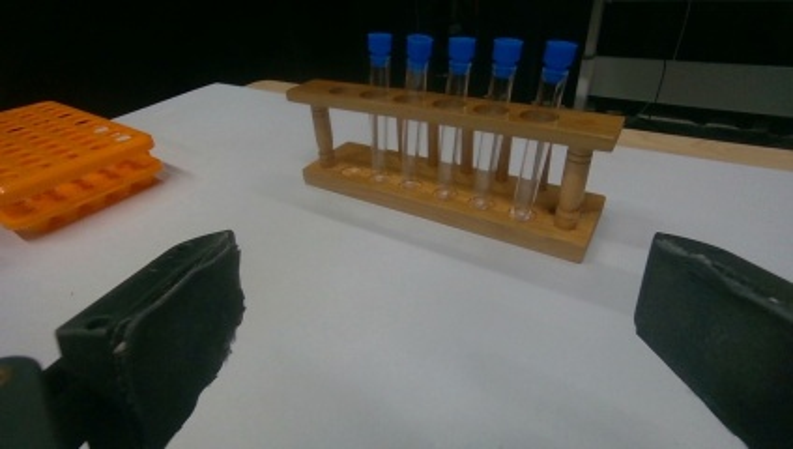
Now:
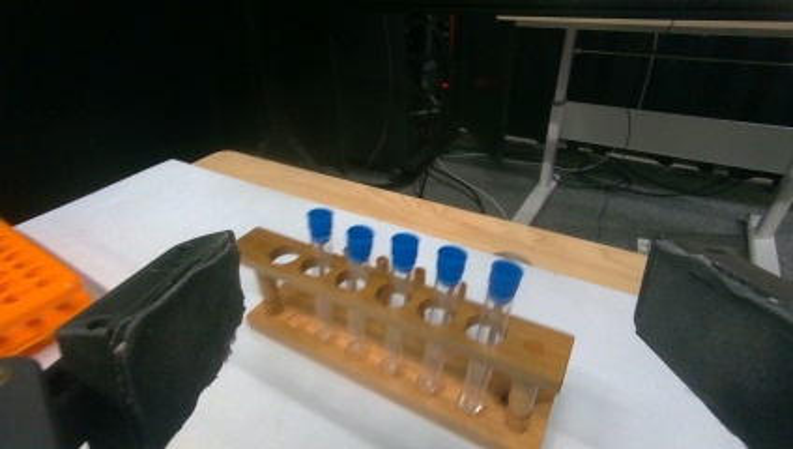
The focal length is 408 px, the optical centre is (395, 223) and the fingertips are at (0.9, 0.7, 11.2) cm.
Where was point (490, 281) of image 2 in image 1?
[545, 56]
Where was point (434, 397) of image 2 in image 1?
[485, 211]
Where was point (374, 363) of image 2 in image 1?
[427, 193]
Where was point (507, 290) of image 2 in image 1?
[562, 61]
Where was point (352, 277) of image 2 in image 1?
[408, 98]
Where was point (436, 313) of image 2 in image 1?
[490, 109]
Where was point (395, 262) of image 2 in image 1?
[452, 60]
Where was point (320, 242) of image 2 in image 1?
[379, 62]
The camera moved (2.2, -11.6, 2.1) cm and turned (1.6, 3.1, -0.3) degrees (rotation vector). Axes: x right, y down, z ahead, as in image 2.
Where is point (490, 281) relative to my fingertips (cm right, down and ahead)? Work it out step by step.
In image 1: (545, 56)
Lens distortion: small
With the camera's turn undone = (545, 56) rotated by (-1.6, -3.1, 0.3) degrees = (520, 73)
Disparity in y = 73 − 281 = -208 px
Pixels from centre = 73 − 223 = -150 px
Depth = (focal length × move down − pixels from centre × move ahead) ÷ disparity = (408 × (-11.6) − (-150) × 2.1) ÷ (-208) = (-4732.8 − (-315)) ÷ (-208) = -4417.8 ÷ (-208) = 21.2 cm
Right of the camera = (x − centre x) × depth ÷ focal length = (490 − 395) × 21.2 ÷ 408 = 4.9 cm
Down from the camera = (y − centre y) × depth ÷ focal length = (281 − 223) × 21.2 ÷ 408 = 3.0 cm
Offset = (right, down, depth) − fingertips = (4.9, 3.0, 21.2) − (0.9, 0.7, 11.2) = (4.0, 2.3, 10.0) cm
Between the fingers? no
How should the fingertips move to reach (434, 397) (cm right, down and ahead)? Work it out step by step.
In image 1: (485, 211)
Lens distortion: small
With the camera's turn undone = (485, 211) rotated by (-1.6, -3.1, 0.3) degrees = (462, 223)
Disparity in y = 223 − 397 = -174 px
Pixels from centre = 223 − 223 = 0 px
Depth = (focal length × move down − pixels from centre × move ahead) ÷ disparity = (408 × (-11.6) − 0 × 2.1) ÷ (-174) = (-4732.8 − 0) ÷ (-174) = -4732.8 ÷ (-174) = 27.2 cm
Right of the camera = (x − centre x) × depth ÷ focal length = (434 − 395) × 27.2 ÷ 408 = 2.6 cm
Down from the camera = (y − centre y) × depth ÷ focal length = (397 − 223) × 27.2 ÷ 408 = 11.6 cm
Offset = (right, down, depth) − fingertips = (2.6, 11.6, 27.2) − (0.9, 0.7, 11.2) = (1.7, 10.9, 16.0) cm
Between the fingers? no
